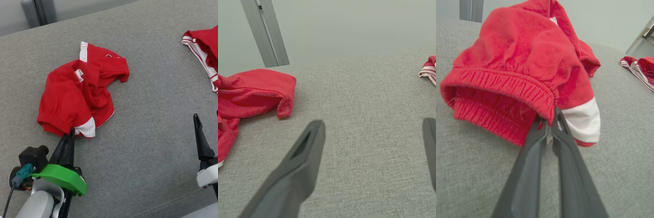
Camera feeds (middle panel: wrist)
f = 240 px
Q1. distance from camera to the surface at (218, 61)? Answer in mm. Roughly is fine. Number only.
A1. 780

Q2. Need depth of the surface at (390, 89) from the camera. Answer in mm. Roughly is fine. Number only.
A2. 320

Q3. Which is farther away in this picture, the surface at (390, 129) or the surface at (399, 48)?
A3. surface at (399, 48)

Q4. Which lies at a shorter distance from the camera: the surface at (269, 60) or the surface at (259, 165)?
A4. surface at (259, 165)

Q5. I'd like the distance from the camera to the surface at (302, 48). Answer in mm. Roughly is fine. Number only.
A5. 751

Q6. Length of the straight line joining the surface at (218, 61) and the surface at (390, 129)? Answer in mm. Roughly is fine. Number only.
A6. 669

